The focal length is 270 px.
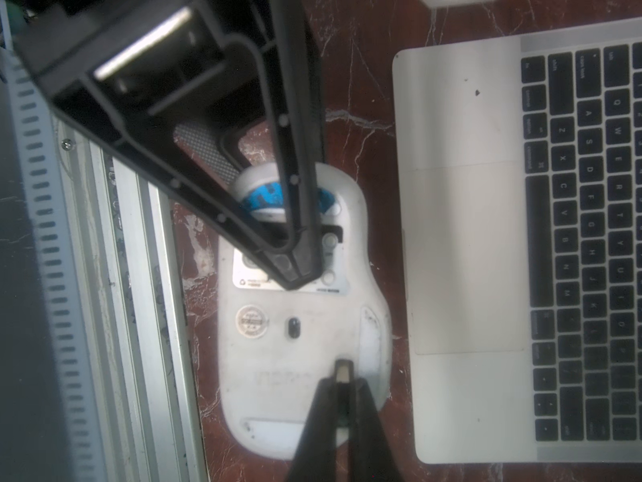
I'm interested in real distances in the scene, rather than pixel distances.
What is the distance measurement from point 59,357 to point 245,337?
0.287 metres

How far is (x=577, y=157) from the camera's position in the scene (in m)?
0.185

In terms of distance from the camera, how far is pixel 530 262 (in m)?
0.195

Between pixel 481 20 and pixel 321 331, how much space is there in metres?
0.244

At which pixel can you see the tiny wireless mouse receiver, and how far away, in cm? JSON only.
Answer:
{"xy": [344, 370], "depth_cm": 9.5}

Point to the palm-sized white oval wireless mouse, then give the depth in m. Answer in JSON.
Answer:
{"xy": [295, 354], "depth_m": 0.099}

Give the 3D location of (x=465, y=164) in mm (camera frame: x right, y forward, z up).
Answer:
(111, 198, 54)

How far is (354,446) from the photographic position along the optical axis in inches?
2.73

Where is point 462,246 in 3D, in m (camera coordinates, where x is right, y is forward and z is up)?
(0.111, 0.203, -0.004)

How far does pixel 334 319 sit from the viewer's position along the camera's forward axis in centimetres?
9.6

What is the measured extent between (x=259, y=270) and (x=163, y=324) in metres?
0.216

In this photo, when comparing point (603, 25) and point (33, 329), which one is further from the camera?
point (33, 329)

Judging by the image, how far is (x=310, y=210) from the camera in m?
0.083

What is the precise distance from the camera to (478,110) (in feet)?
0.639

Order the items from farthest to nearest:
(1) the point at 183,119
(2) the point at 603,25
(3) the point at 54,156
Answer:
(3) the point at 54,156 → (2) the point at 603,25 → (1) the point at 183,119

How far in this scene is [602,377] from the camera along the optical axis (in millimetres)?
192

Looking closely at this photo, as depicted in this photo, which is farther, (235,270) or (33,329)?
(33,329)

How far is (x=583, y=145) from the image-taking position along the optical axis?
0.184 meters

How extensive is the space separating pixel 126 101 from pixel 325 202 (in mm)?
59
